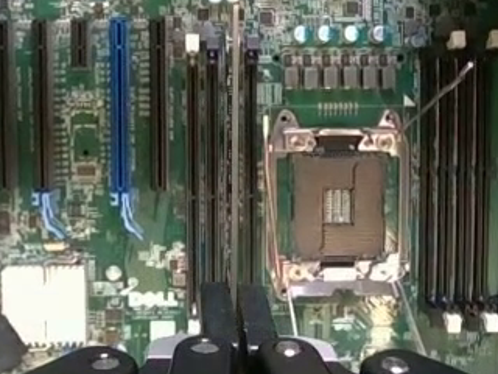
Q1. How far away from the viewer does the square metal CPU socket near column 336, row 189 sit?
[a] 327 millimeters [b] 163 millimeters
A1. a

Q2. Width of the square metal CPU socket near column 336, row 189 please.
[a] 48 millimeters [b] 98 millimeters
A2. a

